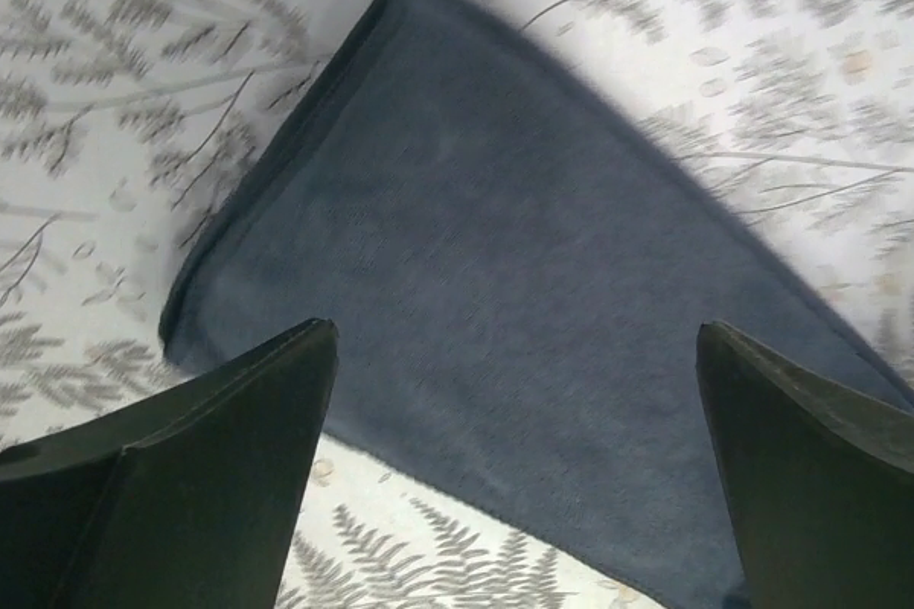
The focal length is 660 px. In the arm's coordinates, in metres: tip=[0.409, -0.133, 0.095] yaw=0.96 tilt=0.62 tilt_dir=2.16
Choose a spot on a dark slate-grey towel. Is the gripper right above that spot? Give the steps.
Dark slate-grey towel: at (459, 213)
Spot straight below the gripper: (453, 228)
Offset right in the image ≈ 0.002 m
Offset up in the image ≈ 0.005 m
Image right, in the arm's axes = (cos(yaw), sin(yaw)) = (cos(0.96), sin(0.96)) = (0.574, 0.819)
Image up, in the arm's axes = (-sin(yaw), cos(yaw)) = (-0.819, 0.574)
Move = offset right * image right + offset up * image up = 0.002 * (0.574, 0.819) + 0.005 * (-0.819, 0.574) = (-0.003, 0.005) m
New position = tip + move = (0.409, -0.133) + (-0.003, 0.005) = (0.406, -0.128) m
Distance to move = sqrt((-0.003)^2 + 0.005^2) = 0.006 m
Lined up (within 0.02 m)? 0.006 < 0.02, so yes
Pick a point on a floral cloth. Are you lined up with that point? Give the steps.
Floral cloth: at (876, 41)
Spot straight below the gripper: (453, 228)
Offset right in the image ≈ 0.172 m
Offset up in the image ≈ 0.065 m
Image right, in the arm's axes = (cos(yaw), sin(yaw)) = (cos(0.96), sin(0.96)) = (0.574, 0.819)
Image up, in the arm's axes = (-sin(yaw), cos(yaw)) = (-0.819, 0.574)
Move = offset right * image right + offset up * image up = 0.172 * (0.574, 0.819) + 0.065 * (-0.819, 0.574) = (0.045, 0.178) m
New position = tip + move = (0.409, -0.133) + (0.045, 0.178) = (0.454, 0.045) m
Distance to move = sqrt(0.045^2 + 0.178^2) = 0.184 m
Lined up (within 0.02 m)? 0.184 >= 0.02, so no
